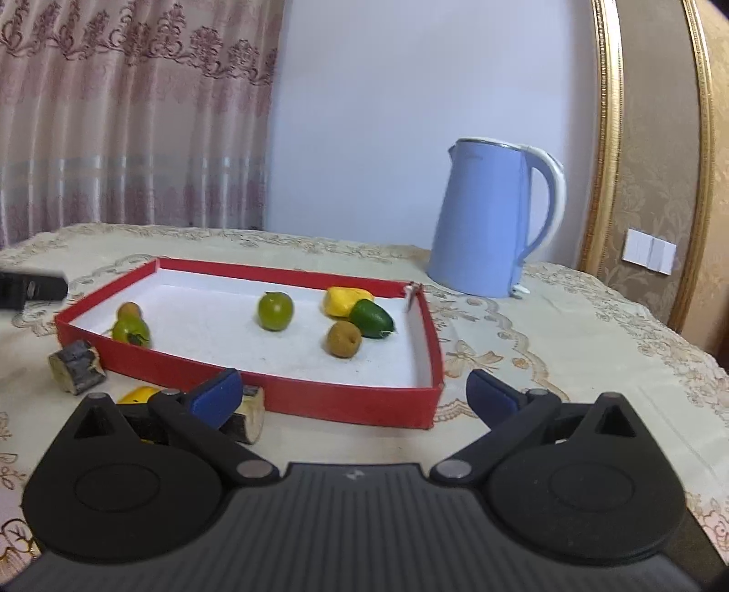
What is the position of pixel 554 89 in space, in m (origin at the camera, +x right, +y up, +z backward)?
(0.602, 0.598, -0.758)

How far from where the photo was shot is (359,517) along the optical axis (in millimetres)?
45

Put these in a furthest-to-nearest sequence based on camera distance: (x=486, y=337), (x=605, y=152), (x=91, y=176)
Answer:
1. (x=91, y=176)
2. (x=605, y=152)
3. (x=486, y=337)

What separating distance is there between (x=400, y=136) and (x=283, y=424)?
1.12 meters

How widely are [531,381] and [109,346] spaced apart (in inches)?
13.48

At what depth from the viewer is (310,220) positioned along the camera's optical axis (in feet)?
4.40

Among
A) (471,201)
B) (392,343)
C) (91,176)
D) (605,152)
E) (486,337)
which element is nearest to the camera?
(392,343)

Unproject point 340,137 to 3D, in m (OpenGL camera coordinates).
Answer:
(-0.050, 0.569, -1.197)

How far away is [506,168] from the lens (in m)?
0.42

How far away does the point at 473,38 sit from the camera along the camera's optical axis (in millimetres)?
848

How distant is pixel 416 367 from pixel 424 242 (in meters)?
0.96

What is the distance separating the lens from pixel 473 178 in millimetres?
440

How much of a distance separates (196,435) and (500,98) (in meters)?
1.14

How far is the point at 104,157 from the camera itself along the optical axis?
762 millimetres

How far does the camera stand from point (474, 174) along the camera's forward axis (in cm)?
43.7

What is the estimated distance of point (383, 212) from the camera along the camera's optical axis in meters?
1.22

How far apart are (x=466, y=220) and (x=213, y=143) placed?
3.540 ft

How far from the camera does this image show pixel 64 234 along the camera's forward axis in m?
0.55

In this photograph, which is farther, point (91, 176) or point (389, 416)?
point (91, 176)

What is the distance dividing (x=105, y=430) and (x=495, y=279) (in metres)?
0.48

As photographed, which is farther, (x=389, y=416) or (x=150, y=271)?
(x=150, y=271)

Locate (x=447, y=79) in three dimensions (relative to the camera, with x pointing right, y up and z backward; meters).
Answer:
(0.314, 0.697, -0.951)

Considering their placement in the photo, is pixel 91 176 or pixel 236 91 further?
pixel 236 91
